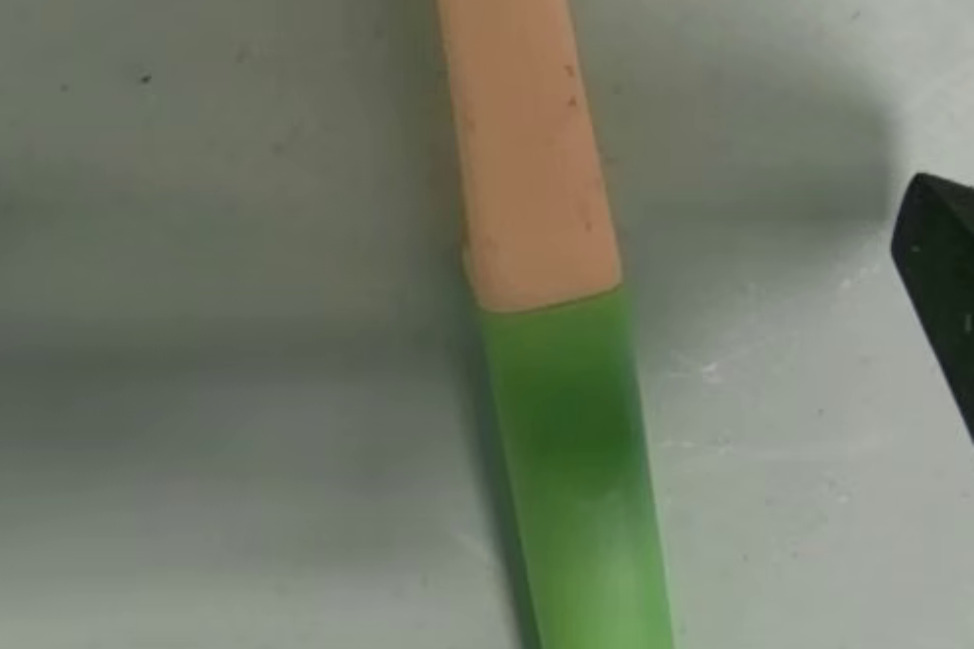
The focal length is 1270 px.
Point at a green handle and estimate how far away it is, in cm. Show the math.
Position in the image: (565, 380)
Opposite edges: (529, 594), (664, 575)
Size in the image = √((664 - 529)² + (594 - 575)²) = 136 px
Real size ≈ 1.4 cm
Depth = focal length × real size / size in the image = 1270 × 1.4 / 136 = 13.1 cm
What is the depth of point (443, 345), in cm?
13.4
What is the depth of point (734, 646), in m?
0.149
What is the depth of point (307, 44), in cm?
12.3
